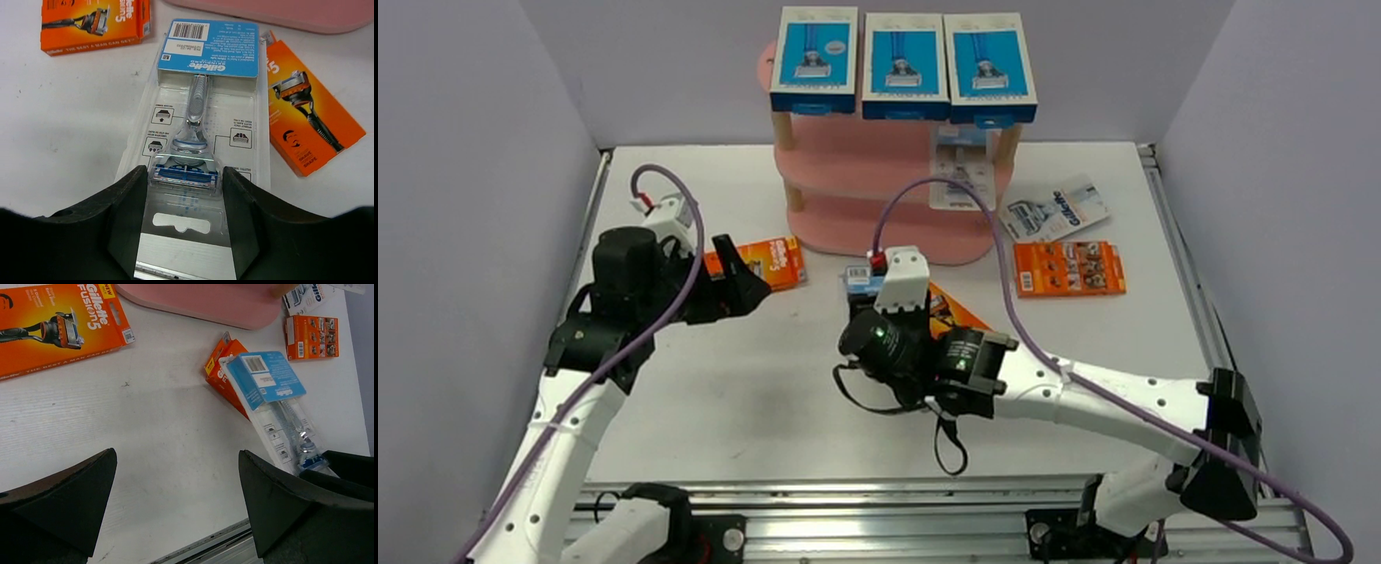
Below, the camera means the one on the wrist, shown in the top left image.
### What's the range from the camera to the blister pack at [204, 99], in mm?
170mm

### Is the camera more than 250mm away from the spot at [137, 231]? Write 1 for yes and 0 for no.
0

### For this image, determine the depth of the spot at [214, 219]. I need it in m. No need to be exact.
0.14m

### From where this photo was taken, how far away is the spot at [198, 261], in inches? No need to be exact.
13in

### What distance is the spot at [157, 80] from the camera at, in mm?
192mm

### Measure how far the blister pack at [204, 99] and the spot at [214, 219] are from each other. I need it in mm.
84mm

